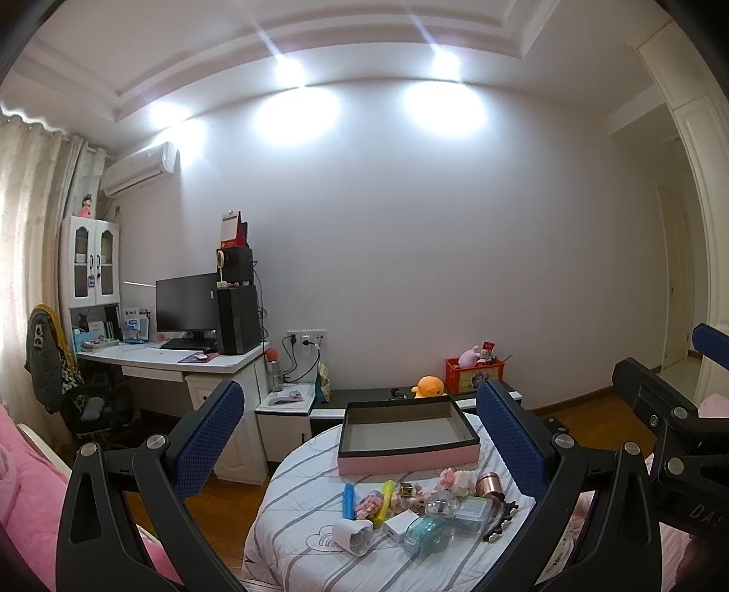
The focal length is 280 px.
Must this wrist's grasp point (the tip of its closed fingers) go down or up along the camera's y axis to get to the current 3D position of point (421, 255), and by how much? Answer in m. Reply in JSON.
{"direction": "up", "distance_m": 0.298}

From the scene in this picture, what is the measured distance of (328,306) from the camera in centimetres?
166.8

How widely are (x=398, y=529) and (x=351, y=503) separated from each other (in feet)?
0.323

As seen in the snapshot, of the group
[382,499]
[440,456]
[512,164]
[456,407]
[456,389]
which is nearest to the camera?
[382,499]

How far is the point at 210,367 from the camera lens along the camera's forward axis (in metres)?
1.160

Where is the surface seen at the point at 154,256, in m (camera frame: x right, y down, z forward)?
(-1.548, -0.333, 1.713)

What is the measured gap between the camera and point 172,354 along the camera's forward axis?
1381mm

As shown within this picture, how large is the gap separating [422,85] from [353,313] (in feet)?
5.629

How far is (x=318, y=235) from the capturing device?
5.413ft

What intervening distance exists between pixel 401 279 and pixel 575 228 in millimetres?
1427

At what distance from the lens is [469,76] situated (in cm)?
146.9

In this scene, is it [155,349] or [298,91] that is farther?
[298,91]

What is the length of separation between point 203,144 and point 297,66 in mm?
902

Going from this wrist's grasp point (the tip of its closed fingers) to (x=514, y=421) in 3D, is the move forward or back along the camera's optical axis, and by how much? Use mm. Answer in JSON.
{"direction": "back", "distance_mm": 53}

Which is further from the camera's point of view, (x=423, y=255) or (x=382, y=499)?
(x=423, y=255)

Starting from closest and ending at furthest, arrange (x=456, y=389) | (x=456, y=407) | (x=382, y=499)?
(x=382, y=499) < (x=456, y=407) < (x=456, y=389)

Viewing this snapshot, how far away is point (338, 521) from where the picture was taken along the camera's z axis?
1.011 ft

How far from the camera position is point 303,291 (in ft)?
5.476

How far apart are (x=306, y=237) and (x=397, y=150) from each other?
812 millimetres

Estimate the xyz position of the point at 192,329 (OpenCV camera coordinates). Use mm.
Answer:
(-1028, 185, 1530)

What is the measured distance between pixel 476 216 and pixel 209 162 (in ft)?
6.207

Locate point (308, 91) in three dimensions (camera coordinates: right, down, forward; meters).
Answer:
(-0.354, -1.512, 1.609)

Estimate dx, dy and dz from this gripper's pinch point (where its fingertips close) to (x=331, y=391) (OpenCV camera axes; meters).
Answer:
(-0.160, 0.530, 1.535)

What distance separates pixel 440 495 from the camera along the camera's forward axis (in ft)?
1.085

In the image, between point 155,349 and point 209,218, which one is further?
point 209,218

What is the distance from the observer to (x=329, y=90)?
1602 millimetres

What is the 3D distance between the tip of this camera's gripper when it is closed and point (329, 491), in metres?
0.415
